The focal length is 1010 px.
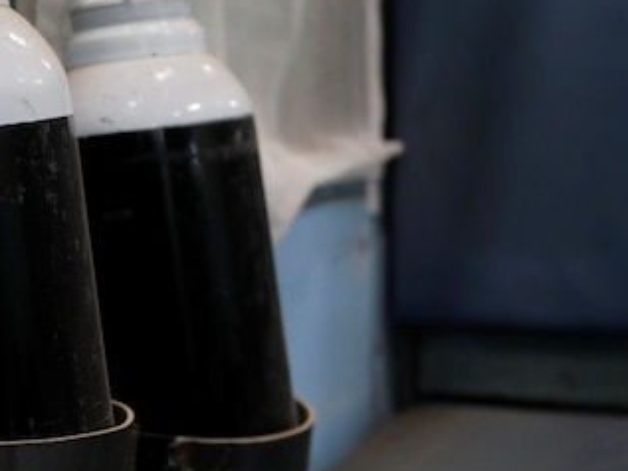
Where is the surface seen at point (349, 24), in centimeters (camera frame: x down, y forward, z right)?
(-27, 128, 5)

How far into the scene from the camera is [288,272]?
1173 mm

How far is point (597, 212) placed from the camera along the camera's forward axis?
1.31 meters

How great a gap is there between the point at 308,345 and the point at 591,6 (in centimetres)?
57

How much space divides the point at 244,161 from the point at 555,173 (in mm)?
730

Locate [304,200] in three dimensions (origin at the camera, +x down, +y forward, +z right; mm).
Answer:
(-39, 1115, -9)

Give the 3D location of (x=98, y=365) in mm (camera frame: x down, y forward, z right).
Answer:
(65, 553, -109)

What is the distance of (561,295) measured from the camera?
52.8 inches

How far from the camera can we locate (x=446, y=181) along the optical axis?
4.51 ft

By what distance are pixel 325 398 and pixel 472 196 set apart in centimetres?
33

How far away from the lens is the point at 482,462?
121cm

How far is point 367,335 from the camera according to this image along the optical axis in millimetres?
1396

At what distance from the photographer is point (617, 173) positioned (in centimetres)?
130

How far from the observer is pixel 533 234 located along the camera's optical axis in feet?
4.40

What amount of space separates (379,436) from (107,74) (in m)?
0.77

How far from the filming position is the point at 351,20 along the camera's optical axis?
1288 millimetres

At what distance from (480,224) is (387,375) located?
26cm
